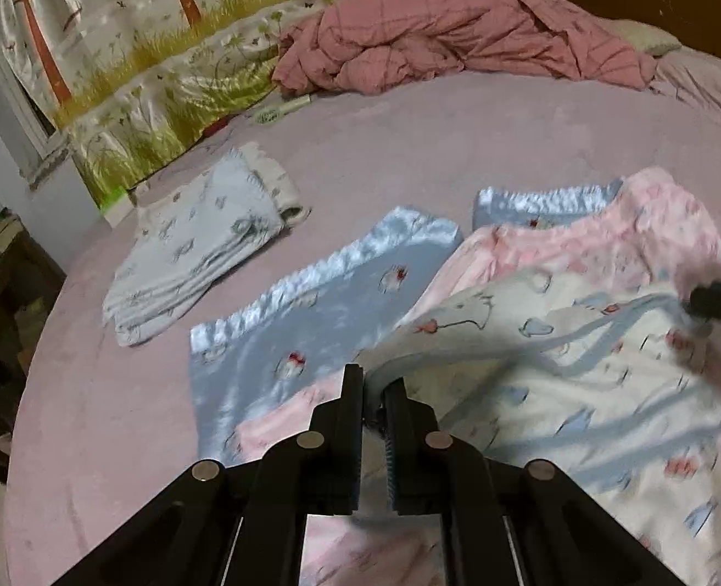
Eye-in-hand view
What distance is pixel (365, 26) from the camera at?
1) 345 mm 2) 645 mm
2
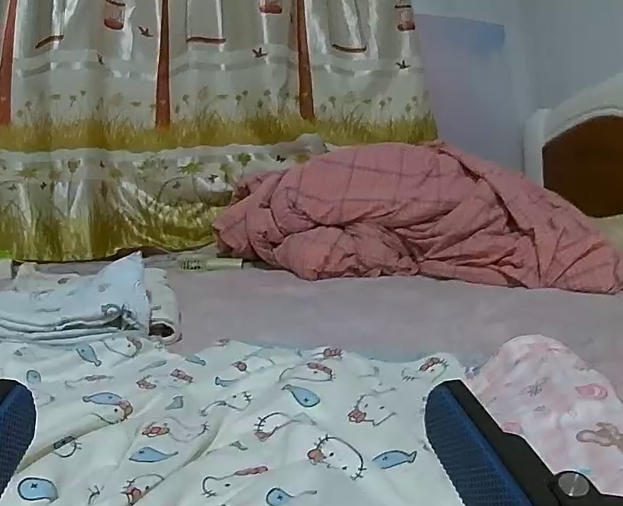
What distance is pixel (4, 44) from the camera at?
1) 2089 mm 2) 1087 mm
2
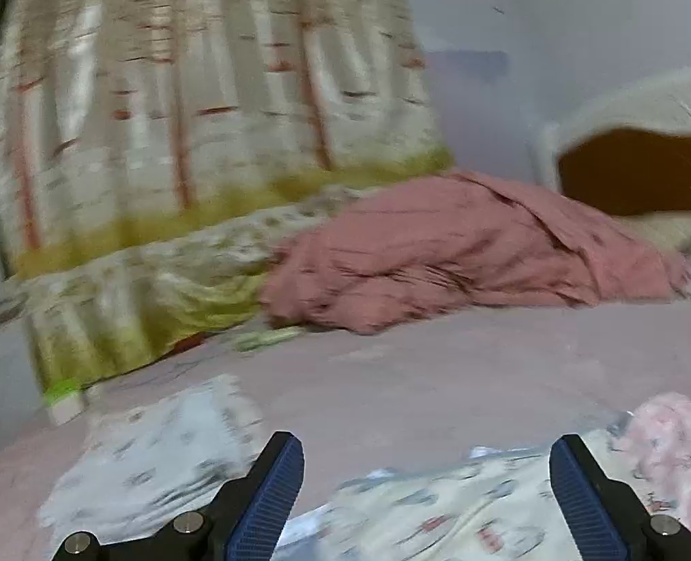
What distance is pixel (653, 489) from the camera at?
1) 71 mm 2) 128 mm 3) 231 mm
3
